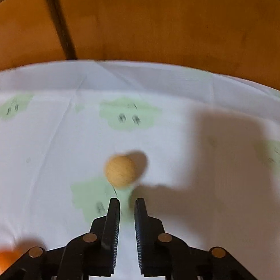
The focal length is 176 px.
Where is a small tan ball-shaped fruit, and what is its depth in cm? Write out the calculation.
Position in the image: (122, 171)
Edges: (113, 155), (128, 186)
Size in the image = sqrt((128 - 113)**2 + (186 - 155)**2) = 34 px
Real size ~ 2.8 cm
Depth = focal length * real size / size in the image = 176 * 2.8 / 34 = 14.5 cm
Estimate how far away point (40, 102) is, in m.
0.20
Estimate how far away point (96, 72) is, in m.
0.22
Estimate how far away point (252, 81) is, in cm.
20.9
